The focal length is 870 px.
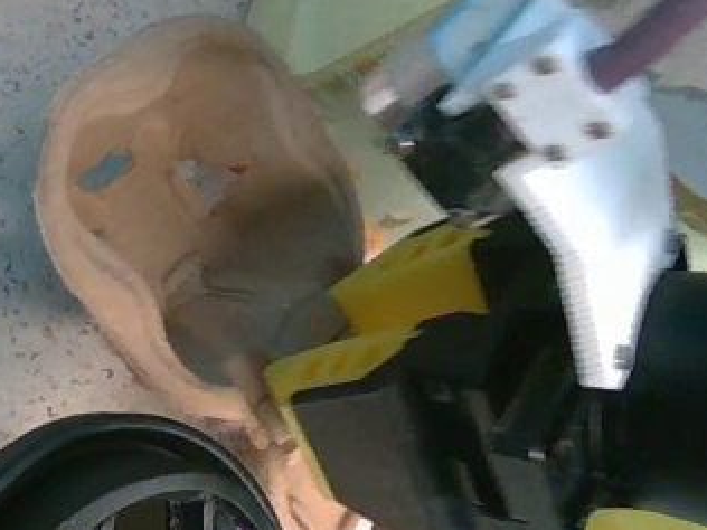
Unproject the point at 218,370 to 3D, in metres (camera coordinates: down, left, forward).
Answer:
(0.030, 0.039, 0.247)

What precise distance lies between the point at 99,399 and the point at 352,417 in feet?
0.349

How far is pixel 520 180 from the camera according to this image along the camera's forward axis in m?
0.158

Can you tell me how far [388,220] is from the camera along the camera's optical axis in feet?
1.076

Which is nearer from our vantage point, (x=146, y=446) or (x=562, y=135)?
(x=562, y=135)

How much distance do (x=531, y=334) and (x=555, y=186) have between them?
50 mm

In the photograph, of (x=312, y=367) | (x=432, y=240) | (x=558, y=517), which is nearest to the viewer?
(x=558, y=517)

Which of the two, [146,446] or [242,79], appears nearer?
[146,446]

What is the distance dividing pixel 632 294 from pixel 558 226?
1.10 inches

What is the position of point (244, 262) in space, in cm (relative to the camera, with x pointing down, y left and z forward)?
(-0.1, 3.6, 28.4)

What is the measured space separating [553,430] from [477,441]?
23 millimetres

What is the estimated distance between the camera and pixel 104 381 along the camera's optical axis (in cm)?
27.8

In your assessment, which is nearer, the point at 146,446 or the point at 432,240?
the point at 146,446

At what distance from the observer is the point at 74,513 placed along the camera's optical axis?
0.155 metres

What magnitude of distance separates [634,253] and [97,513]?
112 mm

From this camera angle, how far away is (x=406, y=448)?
0.202m

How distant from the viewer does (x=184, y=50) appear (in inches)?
9.52

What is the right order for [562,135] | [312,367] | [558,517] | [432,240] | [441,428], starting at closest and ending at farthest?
1. [562,135]
2. [558,517]
3. [441,428]
4. [312,367]
5. [432,240]

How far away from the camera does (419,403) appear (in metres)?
0.198

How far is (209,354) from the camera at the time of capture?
0.832 ft

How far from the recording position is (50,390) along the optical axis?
265 millimetres

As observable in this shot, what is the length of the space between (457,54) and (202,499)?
3.93 inches

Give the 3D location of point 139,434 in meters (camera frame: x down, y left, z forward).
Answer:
(0.036, 0.045, 0.180)
